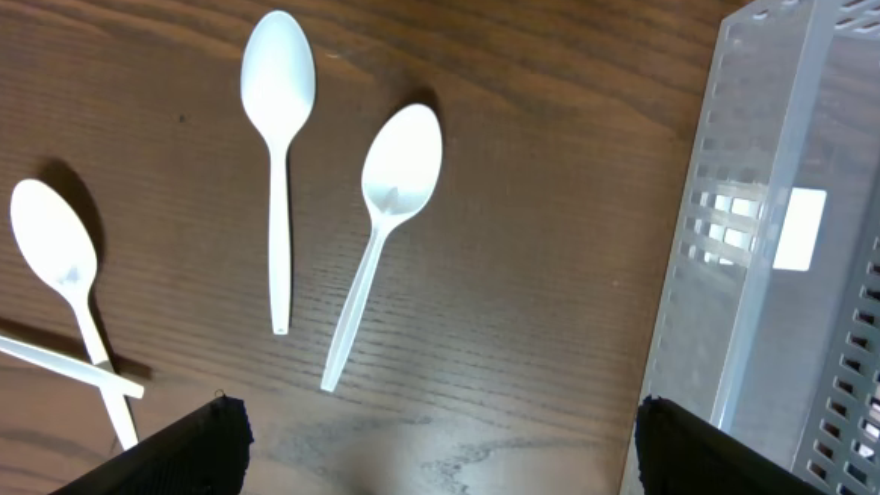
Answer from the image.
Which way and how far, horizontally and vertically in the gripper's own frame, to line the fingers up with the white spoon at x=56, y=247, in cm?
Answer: left by 20.0cm, then down by 3.9cm
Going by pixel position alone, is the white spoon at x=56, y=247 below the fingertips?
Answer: no
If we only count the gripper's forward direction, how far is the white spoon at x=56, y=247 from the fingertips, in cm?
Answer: 15.9cm
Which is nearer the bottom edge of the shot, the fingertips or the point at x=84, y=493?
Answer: the point at x=84, y=493
